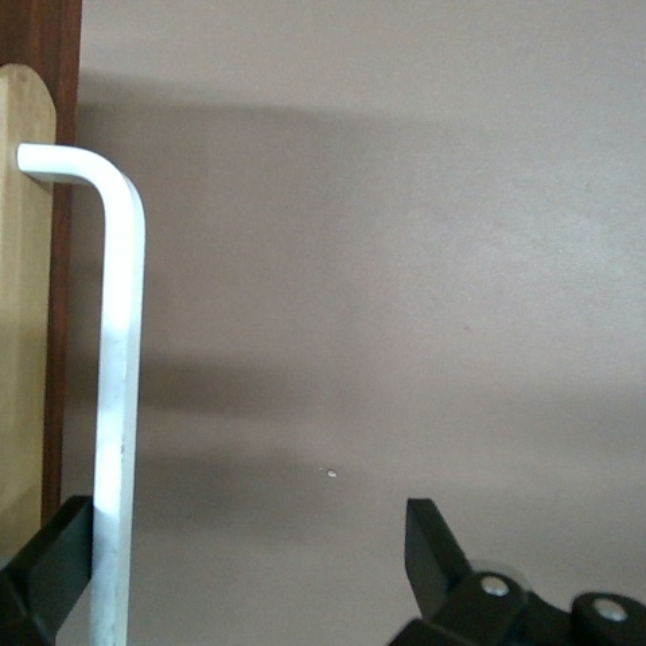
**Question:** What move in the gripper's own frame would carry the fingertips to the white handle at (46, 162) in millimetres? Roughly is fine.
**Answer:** left by 52 mm, then up by 108 mm, then back by 20 mm

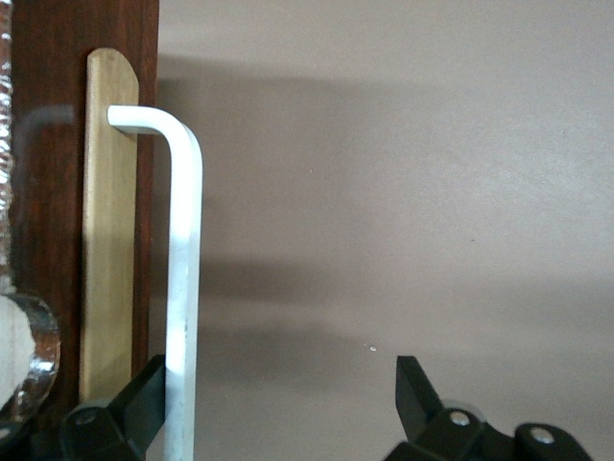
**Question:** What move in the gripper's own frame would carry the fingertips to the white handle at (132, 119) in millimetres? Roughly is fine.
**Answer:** left by 53 mm, then up by 106 mm, then back by 22 mm

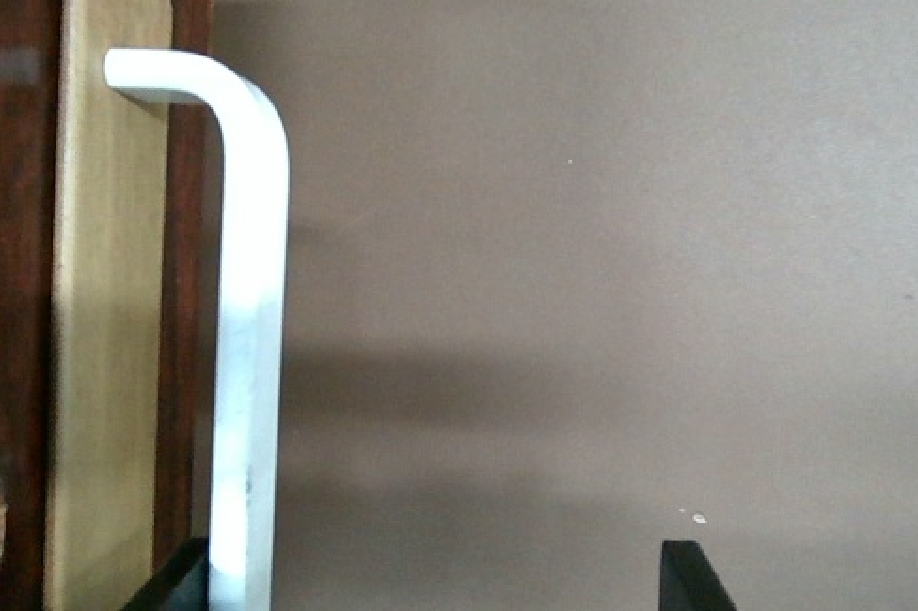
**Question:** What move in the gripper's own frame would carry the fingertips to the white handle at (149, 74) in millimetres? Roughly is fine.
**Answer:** left by 52 mm, then up by 106 mm, then back by 23 mm

